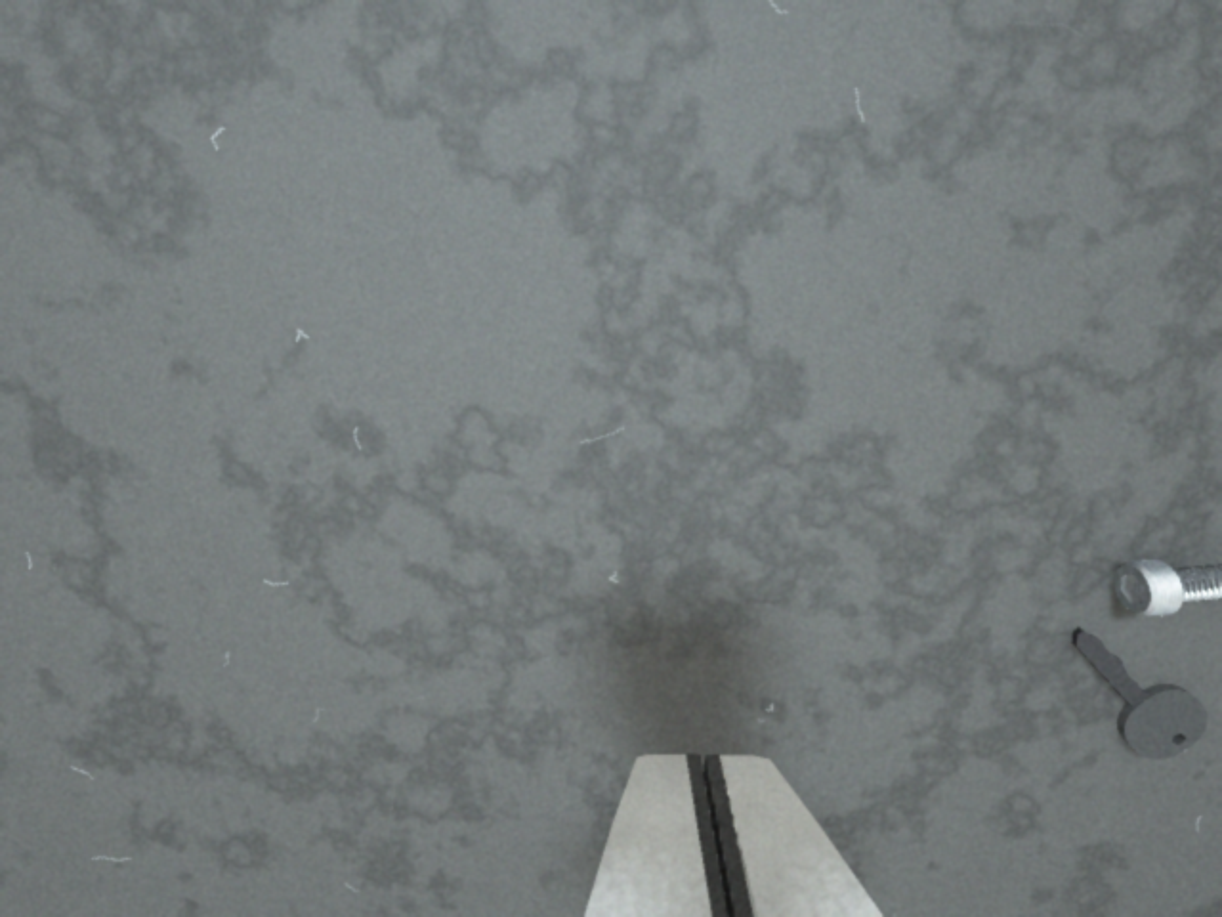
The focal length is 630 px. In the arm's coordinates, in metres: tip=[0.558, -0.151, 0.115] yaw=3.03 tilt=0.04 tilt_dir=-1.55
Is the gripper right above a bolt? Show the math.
Bolt: at (1165, 585)
Spot straight below the gripper: (658, 523)
Error right in the picture ≈ 0.139 m
Error up in the picture ≈ -0.011 m
Picture right, in the arm's axes = (cos(yaw), sin(yaw)) = (cos(3.03), sin(3.03)) = (-0.994, 0.111)
Picture up, in the arm's axes = (-sin(yaw), cos(yaw)) = (-0.111, -0.994)
Move = error right × picture right + error up × picture up = 0.139 × (-0.994, 0.111) + (-0.011) × (-0.111, -0.994) = (-0.137, 0.026) m
New position = tip + move = (0.558, -0.151) + (-0.137, 0.026) = (0.421, -0.125) m
Distance to move = √((-0.137)² + 0.026²) = 0.139 m
Lined up (within 0.02 m)? 0.139 ≥ 0.02, so no
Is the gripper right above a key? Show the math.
Key: at (1150, 709)
Spot straight below the gripper: (658, 523)
Error right in the picture ≈ 0.154 m
Error up in the picture ≈ -0.057 m
Picture right, in the arm's axes = (cos(yaw), sin(yaw)) = (cos(3.03), sin(3.03)) = (-0.994, 0.111)
Picture up, in the arm's axes = (-sin(yaw), cos(yaw)) = (-0.111, -0.994)
Move = error right × picture right + error up × picture up = 0.154 × (-0.994, 0.111) + (-0.057) × (-0.111, -0.994) = (-0.147, 0.074) m
New position = tip + move = (0.558, -0.151) + (-0.147, 0.074) = (0.411, -0.077) m
Distance to move = √((-0.147)² + 0.074²) = 0.165 m
Lined up (within 0.02 m)? 0.165 ≥ 0.02, so no
